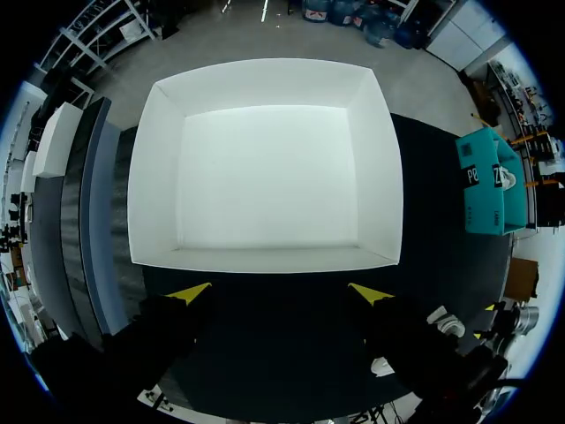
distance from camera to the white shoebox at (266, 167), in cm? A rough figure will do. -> ~35 centimeters.
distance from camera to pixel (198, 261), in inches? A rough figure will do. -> ~9 inches.
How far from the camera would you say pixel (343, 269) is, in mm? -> ~206 millimeters.
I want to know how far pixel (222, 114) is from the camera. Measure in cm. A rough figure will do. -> ~35 centimeters.
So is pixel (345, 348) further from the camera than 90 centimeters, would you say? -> No.
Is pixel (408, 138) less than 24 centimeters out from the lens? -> No.
